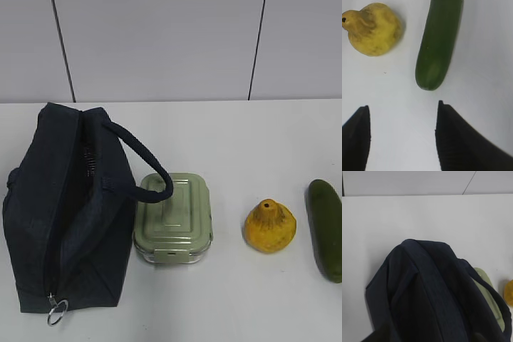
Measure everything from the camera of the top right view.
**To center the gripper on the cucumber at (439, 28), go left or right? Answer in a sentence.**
With the gripper as reference, the cucumber at (439, 28) sits to the right.

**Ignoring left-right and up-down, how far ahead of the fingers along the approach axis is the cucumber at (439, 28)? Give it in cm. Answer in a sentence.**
Along where the gripper points, the separation between its tips and the cucumber at (439, 28) is 18.3 cm.

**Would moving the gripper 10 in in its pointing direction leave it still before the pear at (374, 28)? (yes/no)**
No

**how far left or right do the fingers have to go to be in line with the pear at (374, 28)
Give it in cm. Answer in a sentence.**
The side-to-side move that centers the gripper on the pear at (374, 28) is 3.2 cm to the left.

